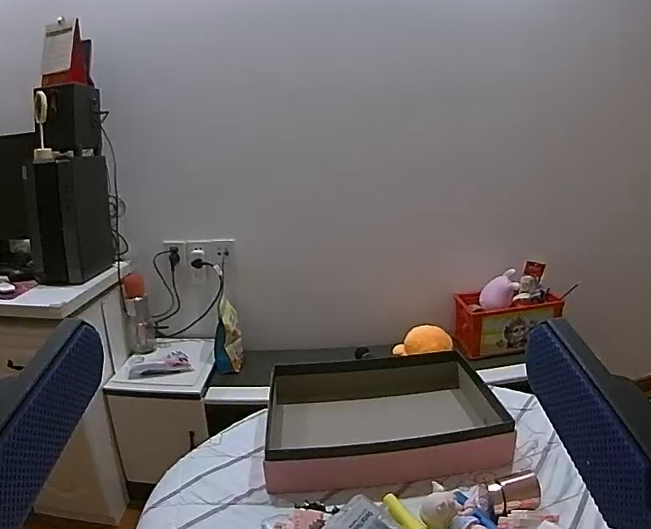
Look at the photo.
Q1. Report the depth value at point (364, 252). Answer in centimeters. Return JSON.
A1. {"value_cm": 170.1}

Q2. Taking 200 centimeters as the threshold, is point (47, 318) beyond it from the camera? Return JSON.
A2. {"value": false}

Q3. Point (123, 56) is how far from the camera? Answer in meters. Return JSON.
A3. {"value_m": 1.542}

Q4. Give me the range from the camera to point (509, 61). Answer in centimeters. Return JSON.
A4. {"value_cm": 157.7}

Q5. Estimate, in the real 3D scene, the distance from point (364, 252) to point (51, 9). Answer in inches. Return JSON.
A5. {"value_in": 56.3}

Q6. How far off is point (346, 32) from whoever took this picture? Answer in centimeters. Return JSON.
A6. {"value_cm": 154.5}

